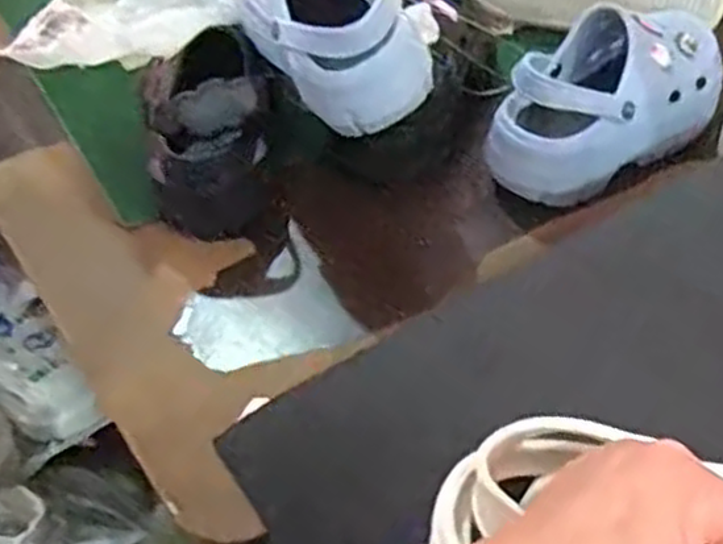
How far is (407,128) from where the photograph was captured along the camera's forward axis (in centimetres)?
77.4

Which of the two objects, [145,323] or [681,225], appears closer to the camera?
[681,225]

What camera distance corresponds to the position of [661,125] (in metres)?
0.766

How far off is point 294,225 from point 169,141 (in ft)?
0.391

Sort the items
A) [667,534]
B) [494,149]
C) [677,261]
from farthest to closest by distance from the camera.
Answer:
[494,149], [677,261], [667,534]

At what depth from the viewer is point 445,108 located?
2.613ft

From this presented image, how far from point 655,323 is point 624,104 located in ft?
0.866

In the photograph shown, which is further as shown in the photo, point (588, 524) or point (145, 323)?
point (145, 323)

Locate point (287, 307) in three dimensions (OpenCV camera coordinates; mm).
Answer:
(-57, 27, 711)

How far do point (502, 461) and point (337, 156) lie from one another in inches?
15.66

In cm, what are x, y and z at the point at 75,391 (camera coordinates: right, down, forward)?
(-26.9, 11.3, 87.8)

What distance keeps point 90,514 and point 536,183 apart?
489 mm

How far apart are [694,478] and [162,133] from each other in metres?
0.512

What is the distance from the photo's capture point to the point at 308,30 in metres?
0.674

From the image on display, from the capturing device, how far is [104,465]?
89.3 centimetres

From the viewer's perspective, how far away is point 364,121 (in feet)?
2.236

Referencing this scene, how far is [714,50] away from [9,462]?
0.743 meters

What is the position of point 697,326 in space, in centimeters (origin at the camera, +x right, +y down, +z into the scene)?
(19.7, 3.2, 53.5)

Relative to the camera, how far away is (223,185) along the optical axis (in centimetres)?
72.6

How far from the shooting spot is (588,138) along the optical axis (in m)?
0.741

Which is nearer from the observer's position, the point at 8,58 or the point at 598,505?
the point at 598,505

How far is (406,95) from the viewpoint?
0.676m

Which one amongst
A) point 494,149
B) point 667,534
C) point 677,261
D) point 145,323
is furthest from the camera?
point 494,149
